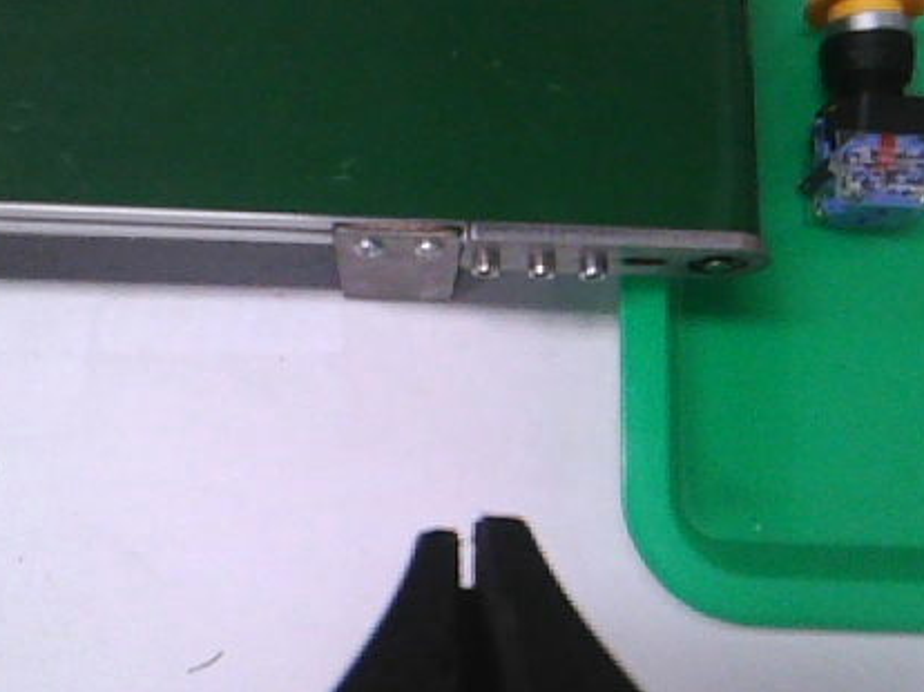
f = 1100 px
[request] Poking the button at (873, 108) so it drifts toward the green conveyor belt at (248, 3): left or right side, as the camera sees it?
[reply] right
[request] Which side should I shove the green tray at (918, 469) from, right or left, so it slides out of the frame across the closer side edge?
[reply] left
[request] Counting items across the picture from one side, which side, left or right, should you count from for the button at (873, 108) to be counted after the green conveyor belt at (248, 3)?
[reply] left
[request] Which direction of camera yaw, right or left, would bring the green tray at (918, 469) closer to the middle of the image?
[reply] right
